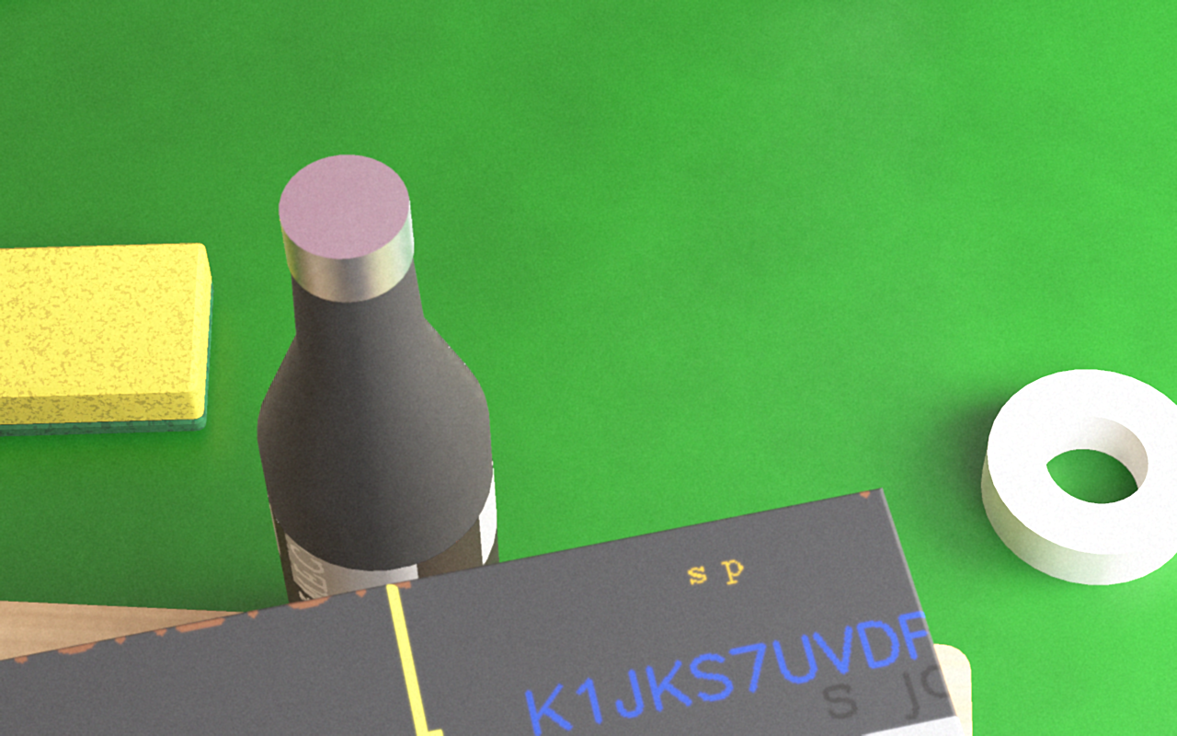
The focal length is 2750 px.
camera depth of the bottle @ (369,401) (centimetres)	67
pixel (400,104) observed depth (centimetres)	95
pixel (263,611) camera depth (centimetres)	51
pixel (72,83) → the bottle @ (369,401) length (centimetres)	33
